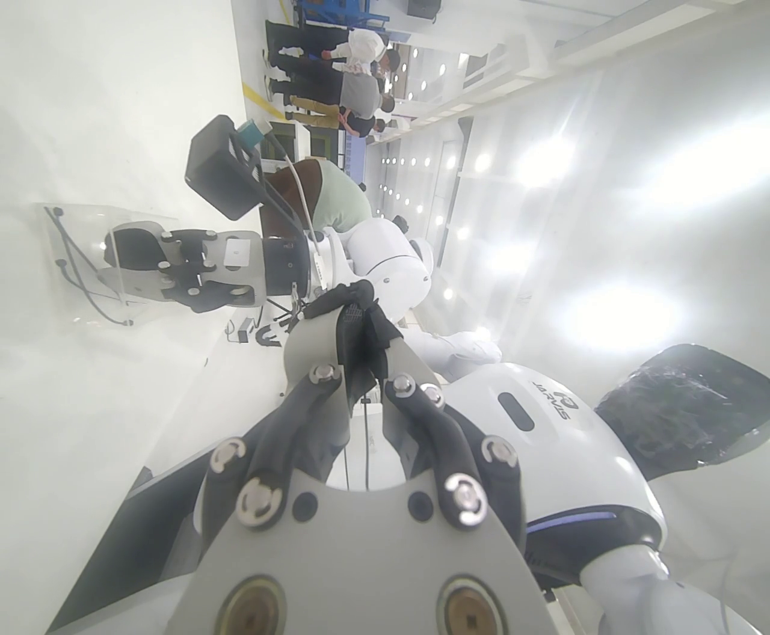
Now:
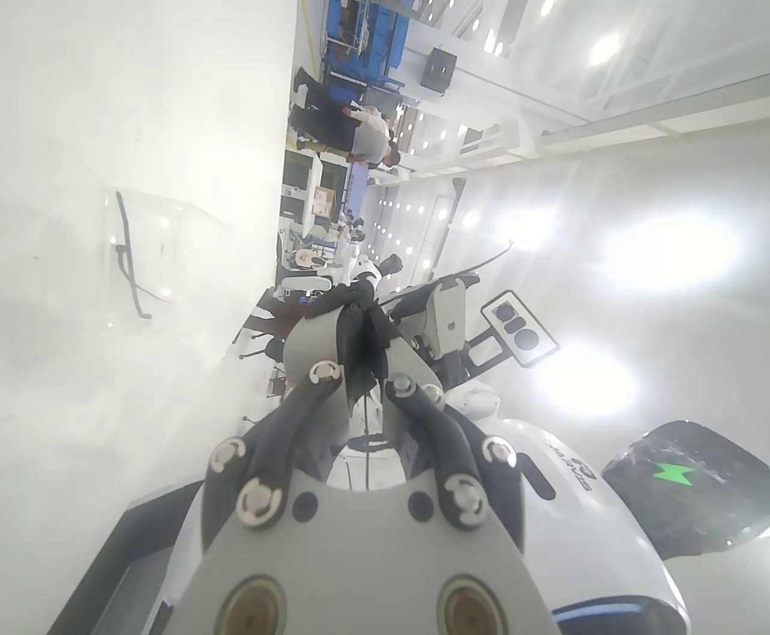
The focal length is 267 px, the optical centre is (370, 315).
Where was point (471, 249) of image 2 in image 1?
[486, 196]
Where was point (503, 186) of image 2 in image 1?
[515, 118]
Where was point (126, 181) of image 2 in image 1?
[50, 195]
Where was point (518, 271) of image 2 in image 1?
[539, 212]
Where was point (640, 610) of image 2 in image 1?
[609, 517]
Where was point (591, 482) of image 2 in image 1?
[570, 411]
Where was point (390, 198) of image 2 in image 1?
[393, 154]
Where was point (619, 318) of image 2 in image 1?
[656, 246]
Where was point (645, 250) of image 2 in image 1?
[686, 163]
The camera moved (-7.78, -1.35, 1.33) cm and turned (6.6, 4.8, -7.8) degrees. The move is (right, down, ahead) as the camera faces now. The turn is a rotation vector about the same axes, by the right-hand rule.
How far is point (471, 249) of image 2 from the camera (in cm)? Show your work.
Match in image 1: (486, 196)
Lens distortion: small
Corrected for the turn = (486, 196) rotated by (-6.6, -4.8, 7.8) degrees = (468, 248)
Disparity in x = 468 - 471 = -3 px, too small to triangulate
Estimated depth ~ 557.6 cm
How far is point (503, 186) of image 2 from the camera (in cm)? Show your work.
Match in image 1: (515, 118)
Lens distortion: small
Corrected for the turn = (515, 118) rotated by (-6.6, -4.8, 7.8) degrees = (499, 186)
Disparity in x = 499 - 503 = -4 px, too small to triangulate
Estimated depth ~ 517.7 cm
